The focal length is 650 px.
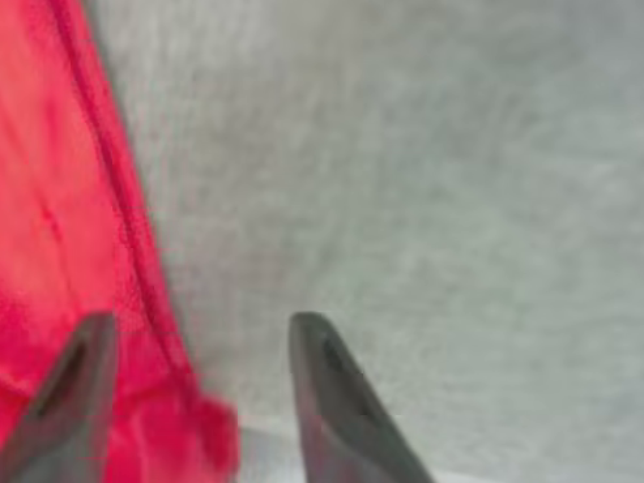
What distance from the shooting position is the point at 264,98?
106 millimetres

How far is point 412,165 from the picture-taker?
0.11 meters

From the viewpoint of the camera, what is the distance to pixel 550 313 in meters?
0.12

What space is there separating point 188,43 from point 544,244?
2.59 inches

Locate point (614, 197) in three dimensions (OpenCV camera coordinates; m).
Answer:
(0.044, -0.006, 0.109)

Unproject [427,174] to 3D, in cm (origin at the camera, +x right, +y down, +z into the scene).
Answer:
(1.6, -1.1, 11.1)

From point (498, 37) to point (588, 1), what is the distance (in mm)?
11

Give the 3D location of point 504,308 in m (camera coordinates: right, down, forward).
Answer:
(0.031, 0.012, 0.119)

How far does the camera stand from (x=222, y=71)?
0.335 feet

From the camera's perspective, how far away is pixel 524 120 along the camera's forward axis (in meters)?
0.10

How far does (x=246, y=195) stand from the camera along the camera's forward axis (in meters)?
0.11

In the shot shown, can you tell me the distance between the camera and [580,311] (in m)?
0.12

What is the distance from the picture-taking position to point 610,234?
0.11 metres

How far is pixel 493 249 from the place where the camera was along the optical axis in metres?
0.12
